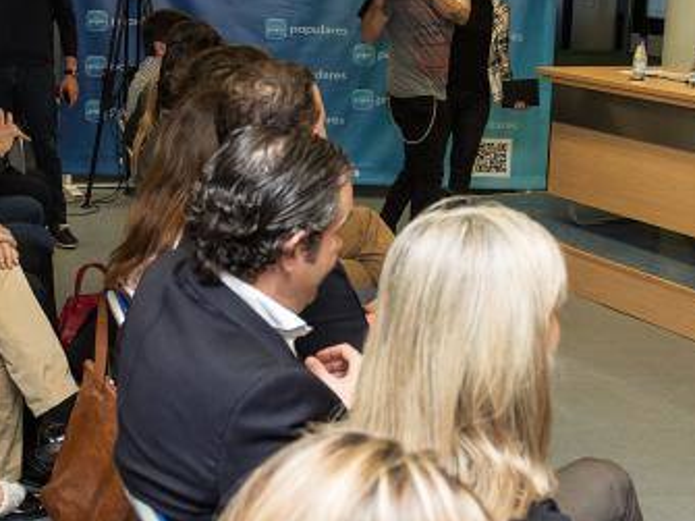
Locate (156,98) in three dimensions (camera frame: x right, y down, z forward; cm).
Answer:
(-61, -52, 419)

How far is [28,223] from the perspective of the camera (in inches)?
181

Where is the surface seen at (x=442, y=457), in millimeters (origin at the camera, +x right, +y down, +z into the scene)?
(116, 239, 1596)

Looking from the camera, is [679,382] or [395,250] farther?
[679,382]

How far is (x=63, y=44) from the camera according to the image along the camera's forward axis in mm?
6335

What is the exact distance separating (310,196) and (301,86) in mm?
1286

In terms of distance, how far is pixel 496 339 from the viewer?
1599mm

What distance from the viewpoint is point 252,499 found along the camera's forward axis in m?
1.00

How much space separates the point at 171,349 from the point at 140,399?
0.11 metres

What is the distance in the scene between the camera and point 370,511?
946mm

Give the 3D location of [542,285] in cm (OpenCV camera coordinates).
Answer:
(24, 3, 164)

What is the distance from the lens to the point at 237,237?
6.77ft

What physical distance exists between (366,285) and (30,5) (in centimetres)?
332

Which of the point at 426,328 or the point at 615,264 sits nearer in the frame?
the point at 426,328

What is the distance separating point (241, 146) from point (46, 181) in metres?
3.60

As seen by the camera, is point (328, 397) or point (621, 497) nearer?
point (328, 397)

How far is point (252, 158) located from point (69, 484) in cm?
90

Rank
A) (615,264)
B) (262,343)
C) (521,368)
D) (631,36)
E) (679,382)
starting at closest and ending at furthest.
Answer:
(521,368) → (262,343) → (679,382) → (615,264) → (631,36)

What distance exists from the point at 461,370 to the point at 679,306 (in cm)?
401

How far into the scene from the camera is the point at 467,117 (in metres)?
6.51

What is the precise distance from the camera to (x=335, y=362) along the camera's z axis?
7.95ft

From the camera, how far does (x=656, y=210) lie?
5.97 metres

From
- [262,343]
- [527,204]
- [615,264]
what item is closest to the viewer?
[262,343]
